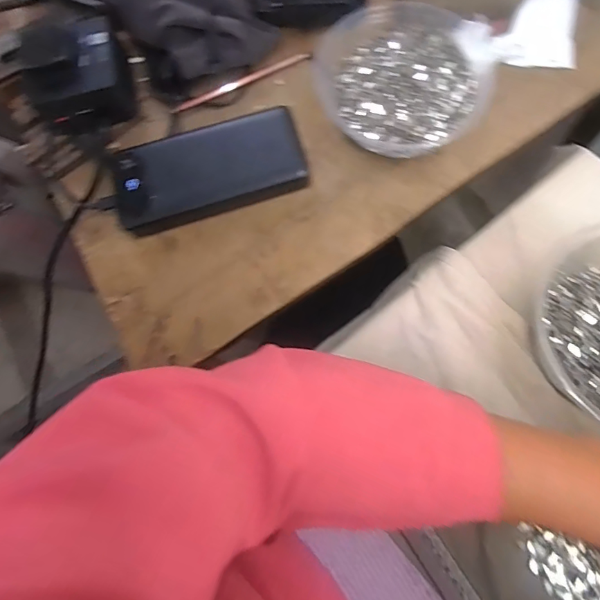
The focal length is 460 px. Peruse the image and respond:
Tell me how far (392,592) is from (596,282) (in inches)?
10.47

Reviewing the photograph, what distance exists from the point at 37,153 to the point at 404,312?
345 millimetres

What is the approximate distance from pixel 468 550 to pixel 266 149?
1.067 feet

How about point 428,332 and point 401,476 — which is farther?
point 428,332

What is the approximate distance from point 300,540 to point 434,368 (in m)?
0.152

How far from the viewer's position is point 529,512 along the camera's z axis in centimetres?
22.0

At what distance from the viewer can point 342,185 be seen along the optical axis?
0.372m

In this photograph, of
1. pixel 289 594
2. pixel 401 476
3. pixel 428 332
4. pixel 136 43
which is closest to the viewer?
pixel 401 476

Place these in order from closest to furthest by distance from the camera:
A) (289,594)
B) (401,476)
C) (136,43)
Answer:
(401,476), (289,594), (136,43)

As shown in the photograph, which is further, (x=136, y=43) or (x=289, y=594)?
(x=136, y=43)

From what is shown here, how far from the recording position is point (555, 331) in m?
0.339

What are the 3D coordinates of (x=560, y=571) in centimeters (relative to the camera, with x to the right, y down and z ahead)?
(17.6, 17.7, 32.1)

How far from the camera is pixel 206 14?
371 mm

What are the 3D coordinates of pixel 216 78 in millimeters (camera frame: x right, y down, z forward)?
(-74, -202, 395)

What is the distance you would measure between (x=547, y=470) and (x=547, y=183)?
26.2 cm

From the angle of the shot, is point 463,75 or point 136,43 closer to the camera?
point 463,75

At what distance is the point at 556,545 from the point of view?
0.323 metres

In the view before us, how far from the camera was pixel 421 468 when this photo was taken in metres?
0.233

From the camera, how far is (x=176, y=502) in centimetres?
19.7

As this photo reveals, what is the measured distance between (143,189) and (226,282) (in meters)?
0.100

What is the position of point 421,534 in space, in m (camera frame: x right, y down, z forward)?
(0.085, 0.153, 0.331)

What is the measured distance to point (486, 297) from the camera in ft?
1.198

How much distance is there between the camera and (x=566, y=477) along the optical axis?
0.215 meters
